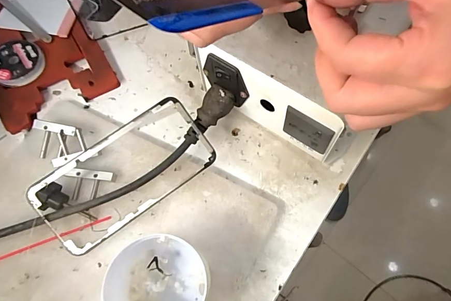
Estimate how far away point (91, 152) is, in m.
0.263
